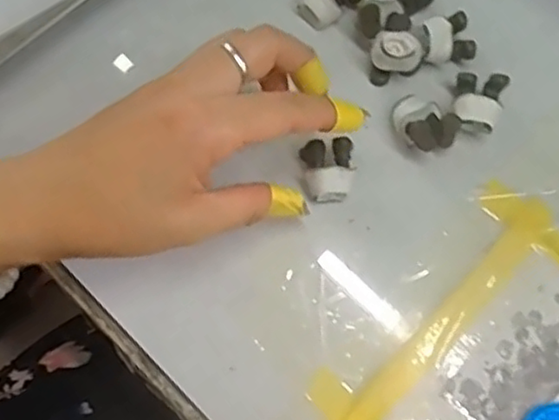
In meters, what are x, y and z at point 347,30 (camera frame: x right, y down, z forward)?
(0.035, -0.092, 0.335)

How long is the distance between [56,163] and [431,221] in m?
0.17

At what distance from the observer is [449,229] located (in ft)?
1.01

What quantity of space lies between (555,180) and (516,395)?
4.05 inches

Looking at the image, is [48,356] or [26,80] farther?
[48,356]

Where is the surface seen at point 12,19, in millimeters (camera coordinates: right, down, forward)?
(-124, -89, 311)

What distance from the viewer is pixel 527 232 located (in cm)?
30.1

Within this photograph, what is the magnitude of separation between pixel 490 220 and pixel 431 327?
59 millimetres

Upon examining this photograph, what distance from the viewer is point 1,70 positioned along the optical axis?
33.1 centimetres

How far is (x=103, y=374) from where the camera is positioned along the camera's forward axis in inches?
17.96

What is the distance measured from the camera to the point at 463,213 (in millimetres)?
309

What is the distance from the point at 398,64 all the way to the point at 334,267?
0.329 ft

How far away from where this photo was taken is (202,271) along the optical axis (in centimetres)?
30.1

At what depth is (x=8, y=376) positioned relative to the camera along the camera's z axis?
1.563 ft

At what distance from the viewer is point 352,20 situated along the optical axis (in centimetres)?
33.4

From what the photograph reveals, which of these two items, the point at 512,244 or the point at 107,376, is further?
the point at 107,376

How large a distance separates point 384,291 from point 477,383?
0.06 meters

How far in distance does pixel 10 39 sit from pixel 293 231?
0.531 ft

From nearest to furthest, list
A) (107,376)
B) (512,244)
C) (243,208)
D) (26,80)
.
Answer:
(243,208), (512,244), (26,80), (107,376)

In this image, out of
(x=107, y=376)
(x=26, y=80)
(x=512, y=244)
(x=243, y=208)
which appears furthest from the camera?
(x=107, y=376)

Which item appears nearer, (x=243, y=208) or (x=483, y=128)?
(x=243, y=208)

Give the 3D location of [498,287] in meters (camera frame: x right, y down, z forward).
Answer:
(0.099, 0.035, 0.294)

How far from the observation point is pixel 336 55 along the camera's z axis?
13.26 inches
